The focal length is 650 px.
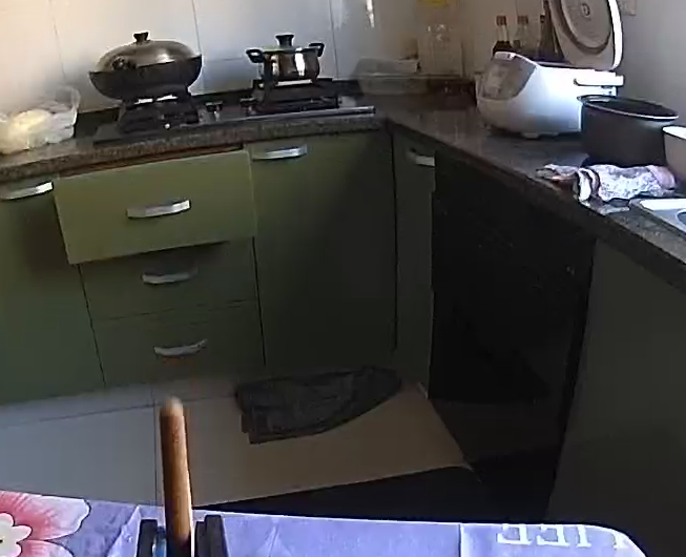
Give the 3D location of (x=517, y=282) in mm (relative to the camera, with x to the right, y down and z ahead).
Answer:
(321, -2, 1161)

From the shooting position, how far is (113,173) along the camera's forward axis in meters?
1.45

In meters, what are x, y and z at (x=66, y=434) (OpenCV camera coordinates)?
(-0.793, 0.446, 1.711)

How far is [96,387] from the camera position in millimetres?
1769

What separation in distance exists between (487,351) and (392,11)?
1.37 meters

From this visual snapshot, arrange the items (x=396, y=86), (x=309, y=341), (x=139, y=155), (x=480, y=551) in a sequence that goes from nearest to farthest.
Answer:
(x=480, y=551) → (x=139, y=155) → (x=309, y=341) → (x=396, y=86)

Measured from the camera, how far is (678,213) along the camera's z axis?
89.1 cm

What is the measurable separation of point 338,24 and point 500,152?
3.675ft

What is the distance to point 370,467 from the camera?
160.9cm

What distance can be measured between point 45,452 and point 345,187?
43.78 inches

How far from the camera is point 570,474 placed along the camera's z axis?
1.03m

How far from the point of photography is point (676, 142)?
1023 mm

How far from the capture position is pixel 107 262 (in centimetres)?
162.1

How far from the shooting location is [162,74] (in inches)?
65.75

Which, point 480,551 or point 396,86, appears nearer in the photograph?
point 480,551

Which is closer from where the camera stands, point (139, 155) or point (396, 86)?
point (139, 155)

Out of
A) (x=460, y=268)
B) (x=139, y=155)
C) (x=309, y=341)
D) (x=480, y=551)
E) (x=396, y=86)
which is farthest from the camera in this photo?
(x=396, y=86)

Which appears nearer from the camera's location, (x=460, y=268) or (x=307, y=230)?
(x=460, y=268)

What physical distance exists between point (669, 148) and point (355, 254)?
956mm

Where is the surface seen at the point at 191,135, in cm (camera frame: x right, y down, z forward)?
(-36.1, -36.4, 156.6)

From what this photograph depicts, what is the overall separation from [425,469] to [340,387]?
0.42 meters

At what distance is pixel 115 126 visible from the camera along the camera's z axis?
1.74 meters

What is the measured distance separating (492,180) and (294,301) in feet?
2.56
